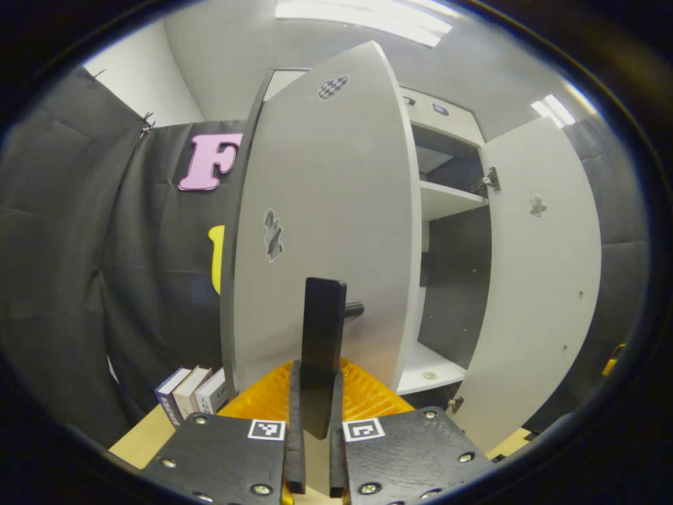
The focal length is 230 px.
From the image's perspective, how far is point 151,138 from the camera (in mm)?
375

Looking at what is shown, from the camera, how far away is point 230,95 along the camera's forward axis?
1.18m

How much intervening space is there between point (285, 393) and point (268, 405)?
0.01 m

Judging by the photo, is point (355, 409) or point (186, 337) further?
point (186, 337)

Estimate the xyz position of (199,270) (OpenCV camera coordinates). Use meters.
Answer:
(-0.302, 0.045, 0.429)

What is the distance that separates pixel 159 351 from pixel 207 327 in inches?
6.93

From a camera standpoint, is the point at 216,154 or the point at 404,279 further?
the point at 216,154

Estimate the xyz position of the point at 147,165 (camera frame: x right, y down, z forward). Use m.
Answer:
(-0.471, -0.259, 0.377)

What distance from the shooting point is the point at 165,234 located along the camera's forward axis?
1.317 ft

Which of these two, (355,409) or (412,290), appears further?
(412,290)

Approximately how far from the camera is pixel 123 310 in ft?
1.15

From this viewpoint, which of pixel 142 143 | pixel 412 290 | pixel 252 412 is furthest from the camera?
pixel 142 143

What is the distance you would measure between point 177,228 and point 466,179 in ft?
1.87

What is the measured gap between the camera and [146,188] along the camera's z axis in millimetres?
380

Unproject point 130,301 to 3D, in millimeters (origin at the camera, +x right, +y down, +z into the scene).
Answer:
(-497, 138, 362)

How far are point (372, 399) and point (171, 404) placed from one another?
243 mm

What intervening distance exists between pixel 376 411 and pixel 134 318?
604mm

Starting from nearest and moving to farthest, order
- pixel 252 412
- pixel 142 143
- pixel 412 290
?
pixel 252 412 < pixel 412 290 < pixel 142 143

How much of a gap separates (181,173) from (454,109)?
1.860ft

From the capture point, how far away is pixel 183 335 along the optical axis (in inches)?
16.11

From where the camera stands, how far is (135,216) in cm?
37.3

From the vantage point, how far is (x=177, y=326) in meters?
0.41

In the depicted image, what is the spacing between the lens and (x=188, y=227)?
42.1cm
